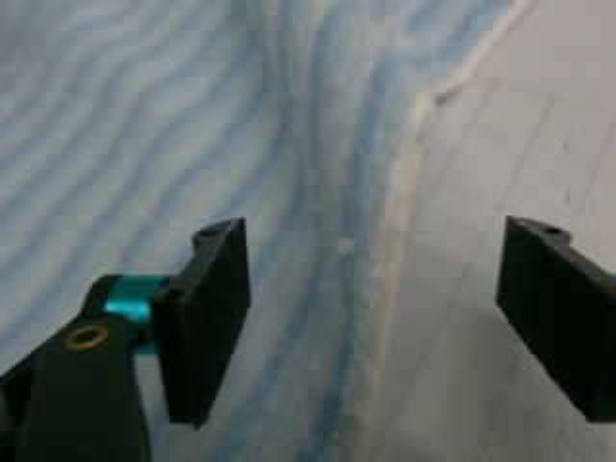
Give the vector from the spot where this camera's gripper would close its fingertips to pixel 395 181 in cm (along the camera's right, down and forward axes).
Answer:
(1.1, -2.1, 1.1)

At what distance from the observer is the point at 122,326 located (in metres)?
0.069

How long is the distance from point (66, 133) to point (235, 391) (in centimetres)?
12.1

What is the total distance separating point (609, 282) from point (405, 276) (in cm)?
5.5

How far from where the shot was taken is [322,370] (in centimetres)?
10.5

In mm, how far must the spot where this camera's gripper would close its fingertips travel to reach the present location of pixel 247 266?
32

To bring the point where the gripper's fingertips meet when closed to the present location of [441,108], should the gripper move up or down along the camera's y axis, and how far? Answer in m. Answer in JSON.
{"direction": "up", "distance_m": 0.048}

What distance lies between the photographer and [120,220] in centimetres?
13.9

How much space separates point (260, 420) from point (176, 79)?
0.433 feet

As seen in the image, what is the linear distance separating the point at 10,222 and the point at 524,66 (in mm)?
185

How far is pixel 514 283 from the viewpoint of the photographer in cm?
8.3

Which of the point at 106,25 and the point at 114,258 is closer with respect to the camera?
the point at 114,258

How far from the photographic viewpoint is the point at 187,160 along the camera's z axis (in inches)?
5.77

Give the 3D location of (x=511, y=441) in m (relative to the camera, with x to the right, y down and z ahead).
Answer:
(0.045, 0.047, 0.090)

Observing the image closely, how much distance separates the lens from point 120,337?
0.217 feet

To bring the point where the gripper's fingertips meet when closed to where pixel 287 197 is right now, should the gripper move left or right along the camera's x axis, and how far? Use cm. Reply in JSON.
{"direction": "left", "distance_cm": 2.1}

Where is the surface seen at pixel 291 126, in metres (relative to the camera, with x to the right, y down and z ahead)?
(-0.005, -0.036, 0.145)

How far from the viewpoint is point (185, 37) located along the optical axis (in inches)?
7.21

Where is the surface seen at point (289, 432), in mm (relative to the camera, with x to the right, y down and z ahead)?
(-4, 48, 99)

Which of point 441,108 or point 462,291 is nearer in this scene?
point 462,291

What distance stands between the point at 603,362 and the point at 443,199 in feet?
0.225

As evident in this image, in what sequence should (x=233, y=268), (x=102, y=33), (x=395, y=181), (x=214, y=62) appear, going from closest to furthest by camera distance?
(x=233, y=268)
(x=395, y=181)
(x=214, y=62)
(x=102, y=33)

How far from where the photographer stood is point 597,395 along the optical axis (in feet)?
0.205

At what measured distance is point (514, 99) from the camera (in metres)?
0.137

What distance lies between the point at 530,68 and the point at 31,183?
7.14 inches

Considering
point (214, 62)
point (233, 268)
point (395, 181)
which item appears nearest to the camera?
point (233, 268)

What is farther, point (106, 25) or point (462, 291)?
point (106, 25)
